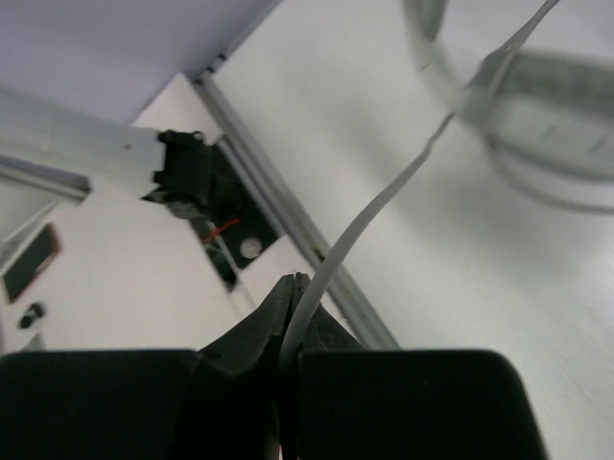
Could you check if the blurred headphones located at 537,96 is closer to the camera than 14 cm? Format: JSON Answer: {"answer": false}
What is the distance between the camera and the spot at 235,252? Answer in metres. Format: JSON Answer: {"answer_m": 0.515}
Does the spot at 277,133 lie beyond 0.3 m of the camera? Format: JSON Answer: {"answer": true}
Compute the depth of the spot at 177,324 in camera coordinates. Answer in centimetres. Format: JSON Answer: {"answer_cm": 54.0}
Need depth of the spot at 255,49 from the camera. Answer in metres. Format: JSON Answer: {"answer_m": 0.589}
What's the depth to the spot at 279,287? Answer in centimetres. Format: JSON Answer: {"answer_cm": 12.6}
